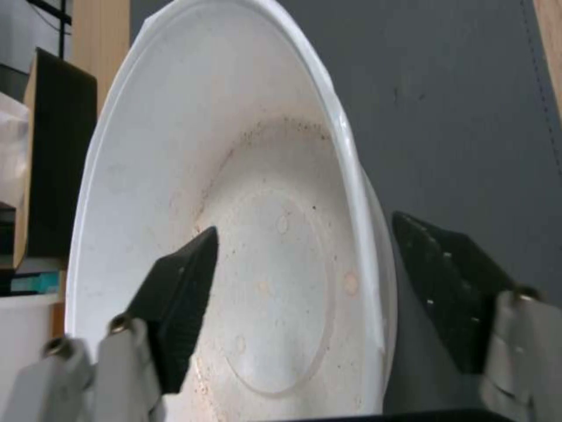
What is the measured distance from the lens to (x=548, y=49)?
0.12 meters

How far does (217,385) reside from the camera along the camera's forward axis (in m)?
0.21

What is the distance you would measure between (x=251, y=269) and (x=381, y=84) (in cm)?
12.4

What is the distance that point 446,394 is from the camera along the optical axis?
0.448 feet

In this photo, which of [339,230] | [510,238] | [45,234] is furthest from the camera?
[45,234]

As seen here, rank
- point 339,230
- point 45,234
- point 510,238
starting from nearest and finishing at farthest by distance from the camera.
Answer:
point 510,238 → point 339,230 → point 45,234

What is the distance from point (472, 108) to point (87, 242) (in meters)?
0.25

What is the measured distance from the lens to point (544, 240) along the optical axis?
121 mm

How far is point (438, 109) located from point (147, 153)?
189 mm

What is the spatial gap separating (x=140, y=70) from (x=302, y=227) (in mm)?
126

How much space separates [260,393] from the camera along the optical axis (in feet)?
0.64

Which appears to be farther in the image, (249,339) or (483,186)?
(249,339)

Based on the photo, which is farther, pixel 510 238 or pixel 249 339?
pixel 249 339

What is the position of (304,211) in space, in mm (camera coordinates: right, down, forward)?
(15, 0, 184)

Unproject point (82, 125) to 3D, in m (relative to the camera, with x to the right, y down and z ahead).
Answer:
(-0.307, -0.099, 0.436)

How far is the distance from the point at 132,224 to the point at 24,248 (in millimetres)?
308

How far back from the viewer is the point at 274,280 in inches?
7.62

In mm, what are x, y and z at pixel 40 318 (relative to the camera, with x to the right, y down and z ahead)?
(-390, 130, 455)

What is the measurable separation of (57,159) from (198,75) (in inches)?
13.95

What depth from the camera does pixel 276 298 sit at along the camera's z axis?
0.632 feet

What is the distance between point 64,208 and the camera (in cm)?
40.3

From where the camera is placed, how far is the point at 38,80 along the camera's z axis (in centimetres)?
39.9

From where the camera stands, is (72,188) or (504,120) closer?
(504,120)
